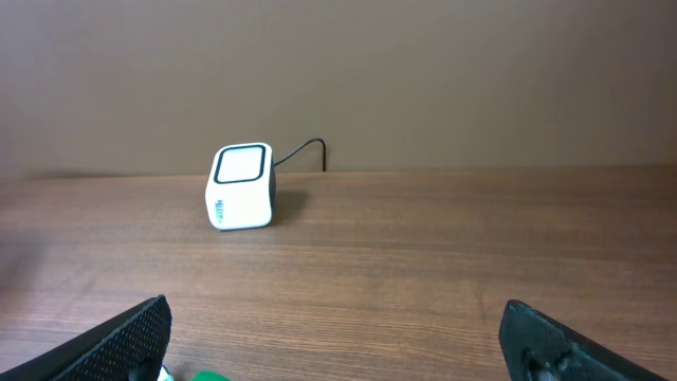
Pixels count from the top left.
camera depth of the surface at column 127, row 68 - 60.9 centimeters
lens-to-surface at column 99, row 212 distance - 58.1 centimeters
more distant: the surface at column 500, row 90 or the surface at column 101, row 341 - the surface at column 500, row 90
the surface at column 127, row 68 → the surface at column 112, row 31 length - 6.1 centimeters
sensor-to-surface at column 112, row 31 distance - 58.1 centimeters
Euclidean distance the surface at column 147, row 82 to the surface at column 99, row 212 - 24.4 centimeters
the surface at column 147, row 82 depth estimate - 61.6 centimeters
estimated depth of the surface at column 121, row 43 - 59.0 centimeters
